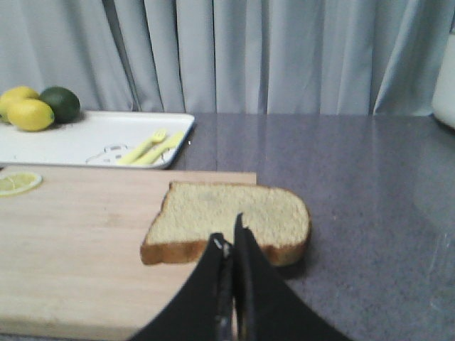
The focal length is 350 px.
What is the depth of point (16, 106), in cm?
63.3
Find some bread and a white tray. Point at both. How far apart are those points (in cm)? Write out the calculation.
Bread: pixel (196, 209), depth ≈ 33.2 cm
White tray: pixel (95, 141), depth ≈ 60.4 cm
Offset in the image plane ≈ 21.1 cm
Depth offset = 60.4 − 33.2 = 27.2 cm
Total distance = √(offset in the image plane² + depth offset²) = √(21.1² + 27.2²) = 34.4 cm
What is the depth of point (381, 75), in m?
0.73
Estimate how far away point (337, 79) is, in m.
0.73
